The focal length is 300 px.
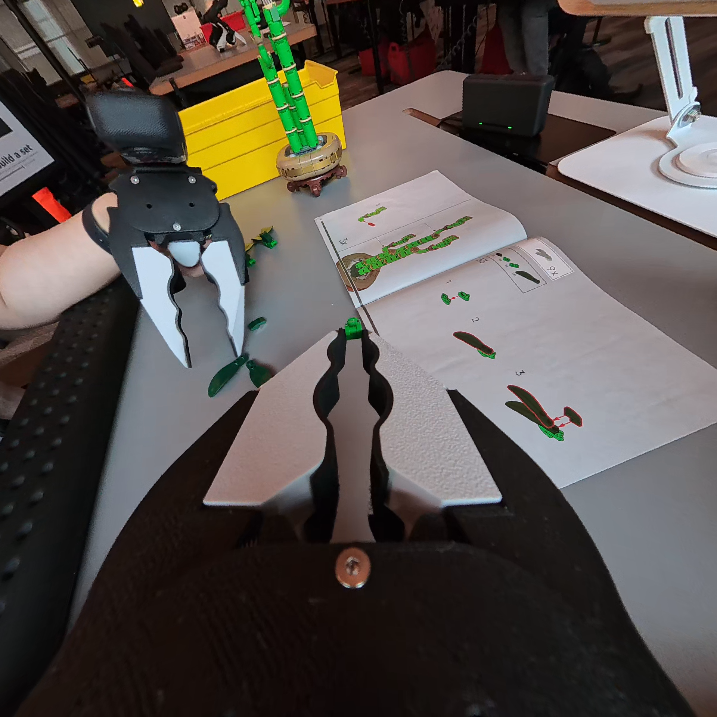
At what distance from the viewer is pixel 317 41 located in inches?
194.33

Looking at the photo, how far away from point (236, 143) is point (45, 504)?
516 millimetres

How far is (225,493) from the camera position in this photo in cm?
6.6

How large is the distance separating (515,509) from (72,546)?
0.274m

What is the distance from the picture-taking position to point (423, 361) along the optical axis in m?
0.230

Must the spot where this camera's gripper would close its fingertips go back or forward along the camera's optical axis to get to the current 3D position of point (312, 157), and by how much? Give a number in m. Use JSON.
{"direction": "forward", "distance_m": 0.254}

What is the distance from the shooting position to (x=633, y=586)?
0.437 ft

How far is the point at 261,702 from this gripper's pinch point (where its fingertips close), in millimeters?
129

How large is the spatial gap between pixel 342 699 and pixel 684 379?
243 mm

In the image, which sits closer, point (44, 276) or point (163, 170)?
point (163, 170)

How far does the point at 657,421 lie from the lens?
0.169 metres

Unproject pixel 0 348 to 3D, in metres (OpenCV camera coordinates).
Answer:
(-0.852, -0.024, 0.717)

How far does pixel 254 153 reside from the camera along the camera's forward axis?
0.494 m

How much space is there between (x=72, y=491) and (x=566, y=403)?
0.341 meters

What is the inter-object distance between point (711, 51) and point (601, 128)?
3168 mm

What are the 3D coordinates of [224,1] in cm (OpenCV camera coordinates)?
(-62.0, -165.4, 139.4)

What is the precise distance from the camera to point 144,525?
0.060 m

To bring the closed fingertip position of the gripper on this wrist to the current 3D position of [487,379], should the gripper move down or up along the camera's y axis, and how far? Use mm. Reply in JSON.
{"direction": "down", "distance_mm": 28}

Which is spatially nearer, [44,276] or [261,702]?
[261,702]

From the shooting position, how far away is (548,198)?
1.032ft

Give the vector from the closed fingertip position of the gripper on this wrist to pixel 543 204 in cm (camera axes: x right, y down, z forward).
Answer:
(19.2, -14.5, 15.7)

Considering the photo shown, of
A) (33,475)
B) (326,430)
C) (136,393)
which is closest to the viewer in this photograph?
(326,430)

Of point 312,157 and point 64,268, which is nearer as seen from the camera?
point 64,268

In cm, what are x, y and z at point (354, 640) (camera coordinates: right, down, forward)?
(-0.1, 4.0, 4.3)

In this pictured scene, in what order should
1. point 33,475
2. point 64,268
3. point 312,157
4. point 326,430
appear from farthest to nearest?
1. point 312,157
2. point 64,268
3. point 33,475
4. point 326,430

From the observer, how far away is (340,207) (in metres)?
0.410

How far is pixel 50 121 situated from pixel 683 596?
4.031 meters
